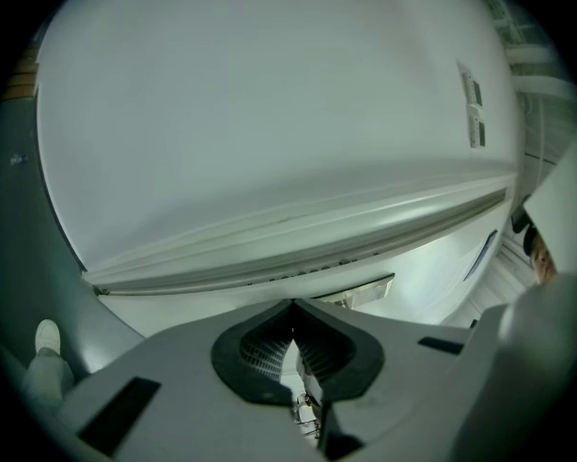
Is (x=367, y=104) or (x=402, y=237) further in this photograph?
(x=402, y=237)

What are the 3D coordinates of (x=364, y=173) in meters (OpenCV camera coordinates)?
(0.120, -0.092, 0.200)

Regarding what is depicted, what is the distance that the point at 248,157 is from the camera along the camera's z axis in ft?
0.60

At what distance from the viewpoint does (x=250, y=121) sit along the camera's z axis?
0.16m

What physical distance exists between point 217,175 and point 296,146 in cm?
12.1

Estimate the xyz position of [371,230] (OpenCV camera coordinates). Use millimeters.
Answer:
(148, 0, 232)

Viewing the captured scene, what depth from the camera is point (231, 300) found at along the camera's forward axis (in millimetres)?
259

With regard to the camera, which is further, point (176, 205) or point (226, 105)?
point (176, 205)

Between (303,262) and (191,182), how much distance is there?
227 millimetres

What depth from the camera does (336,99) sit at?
15.0 cm

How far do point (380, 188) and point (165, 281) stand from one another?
465mm

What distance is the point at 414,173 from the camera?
7.90 inches

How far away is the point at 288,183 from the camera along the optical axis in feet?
0.66

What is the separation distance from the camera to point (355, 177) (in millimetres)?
202

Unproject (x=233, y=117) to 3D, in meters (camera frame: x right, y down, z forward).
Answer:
(-0.075, -0.153, 0.154)

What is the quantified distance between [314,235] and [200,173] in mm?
202

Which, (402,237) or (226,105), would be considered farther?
(402,237)

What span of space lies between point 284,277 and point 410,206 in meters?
0.27

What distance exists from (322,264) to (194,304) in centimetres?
28.8

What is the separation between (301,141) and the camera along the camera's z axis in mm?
177

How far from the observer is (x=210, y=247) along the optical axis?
22.3 cm
